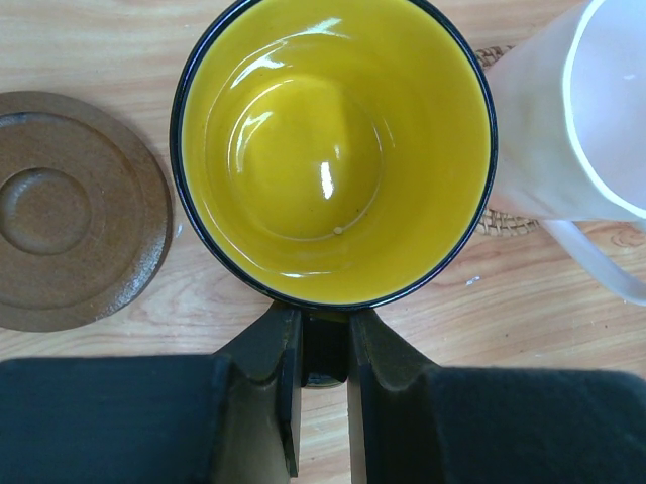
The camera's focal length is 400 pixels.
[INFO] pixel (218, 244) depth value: 9.5 cm
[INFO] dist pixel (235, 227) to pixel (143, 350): 11.4 cm
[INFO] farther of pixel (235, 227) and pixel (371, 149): Pixel (371, 149)
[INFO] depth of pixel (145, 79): 19.2 cm
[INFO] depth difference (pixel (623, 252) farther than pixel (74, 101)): 7.0 cm
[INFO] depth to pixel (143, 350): 19.9 cm
